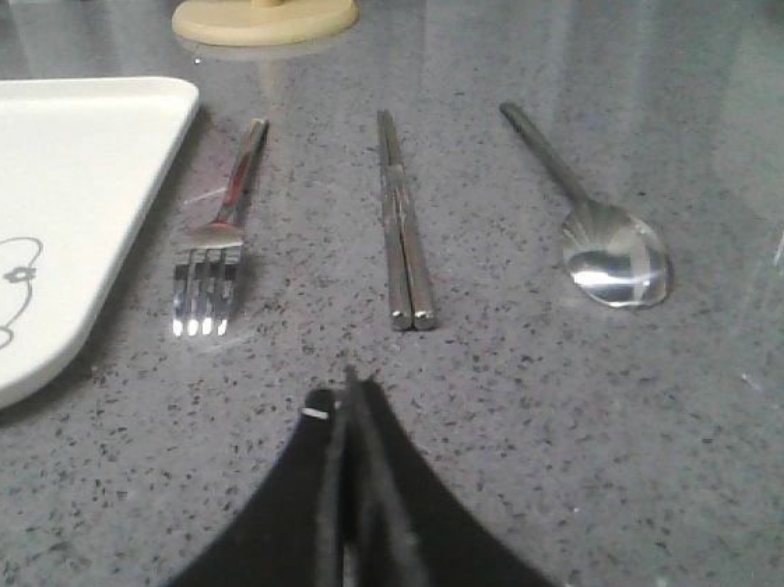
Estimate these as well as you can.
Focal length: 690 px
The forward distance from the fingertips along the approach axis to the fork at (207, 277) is 12.5 cm.
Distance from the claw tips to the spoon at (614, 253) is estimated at 16.4 cm.
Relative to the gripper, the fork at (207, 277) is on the left.
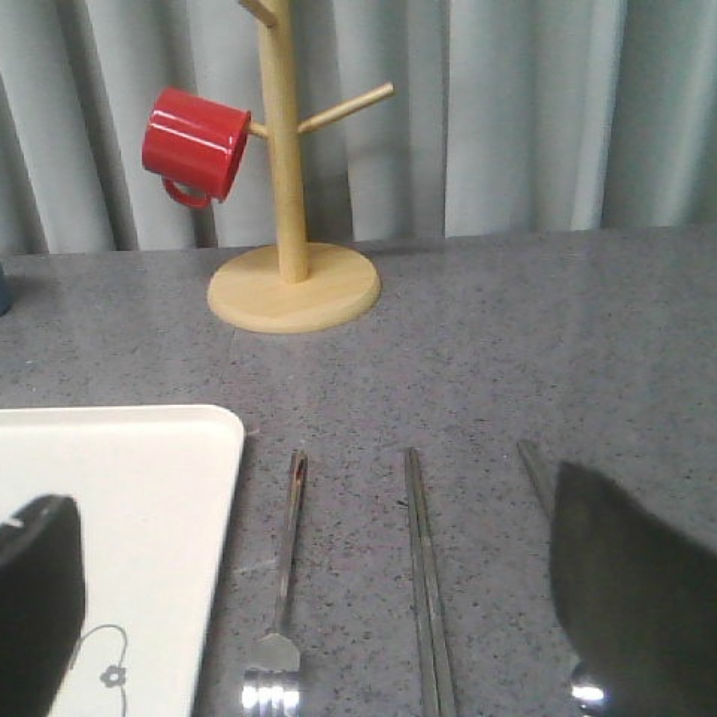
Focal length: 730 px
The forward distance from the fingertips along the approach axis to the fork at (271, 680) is 15.7 cm.
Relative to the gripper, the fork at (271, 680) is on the left.
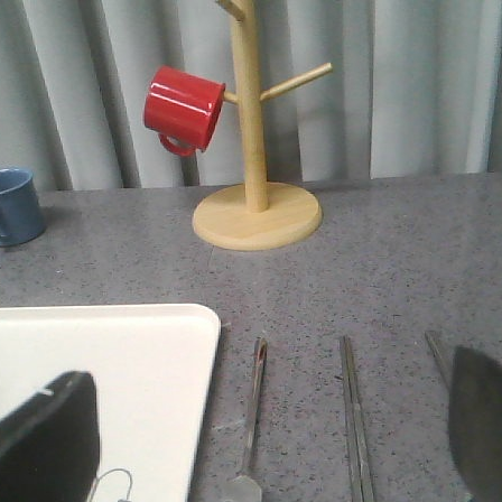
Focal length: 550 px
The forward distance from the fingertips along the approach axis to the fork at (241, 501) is 16.0 cm.
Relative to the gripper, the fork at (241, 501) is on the left.
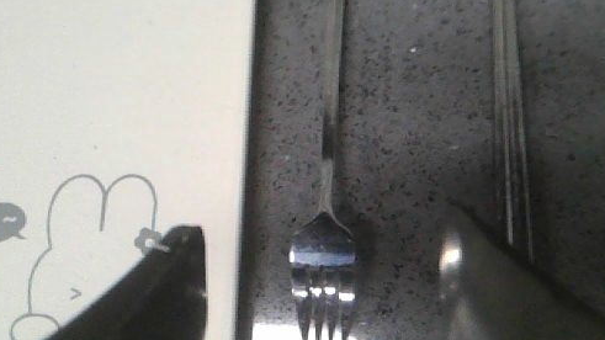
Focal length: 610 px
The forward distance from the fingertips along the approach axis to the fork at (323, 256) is 9.7 cm.
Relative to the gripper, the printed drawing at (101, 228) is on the left.
